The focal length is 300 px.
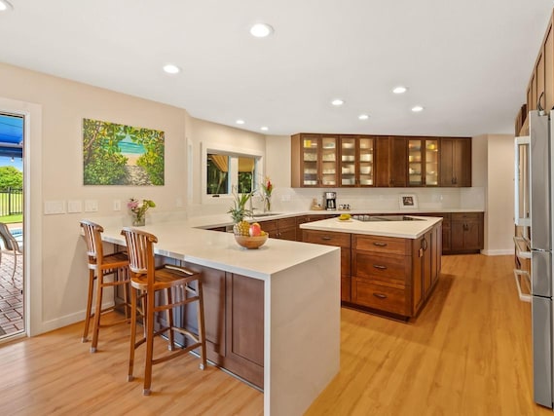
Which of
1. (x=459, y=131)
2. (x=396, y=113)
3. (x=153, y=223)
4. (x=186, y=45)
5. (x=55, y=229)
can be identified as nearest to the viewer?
(x=186, y=45)

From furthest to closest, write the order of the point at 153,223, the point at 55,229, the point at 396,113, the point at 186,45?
the point at 396,113, the point at 153,223, the point at 55,229, the point at 186,45

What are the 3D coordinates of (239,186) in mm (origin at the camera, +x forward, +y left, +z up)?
(5256, 658, 372)

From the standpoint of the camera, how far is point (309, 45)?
2178mm

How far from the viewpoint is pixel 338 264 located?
2.05 meters

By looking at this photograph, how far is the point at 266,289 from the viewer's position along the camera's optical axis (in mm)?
1476

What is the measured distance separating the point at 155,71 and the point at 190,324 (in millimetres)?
2151

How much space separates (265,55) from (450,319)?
2.93 meters

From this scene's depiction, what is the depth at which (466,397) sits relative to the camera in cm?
181

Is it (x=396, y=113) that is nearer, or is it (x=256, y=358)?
(x=256, y=358)

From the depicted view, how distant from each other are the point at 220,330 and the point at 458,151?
5.88m

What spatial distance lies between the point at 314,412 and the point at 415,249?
5.66 feet

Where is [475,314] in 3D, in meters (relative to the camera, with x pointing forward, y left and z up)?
(3.03, -2.00, -1.07)

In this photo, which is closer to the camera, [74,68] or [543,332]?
[543,332]

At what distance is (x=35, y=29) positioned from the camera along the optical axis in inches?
77.8

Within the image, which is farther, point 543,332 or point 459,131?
point 459,131

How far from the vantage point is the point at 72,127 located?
9.34 ft

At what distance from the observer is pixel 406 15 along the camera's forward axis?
71.1 inches

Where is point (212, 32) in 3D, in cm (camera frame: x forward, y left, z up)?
(201, 43, 116)

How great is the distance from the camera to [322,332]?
1884 mm

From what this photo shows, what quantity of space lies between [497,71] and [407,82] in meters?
0.73

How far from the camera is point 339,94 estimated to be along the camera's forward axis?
10.8ft

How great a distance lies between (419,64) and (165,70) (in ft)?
7.09
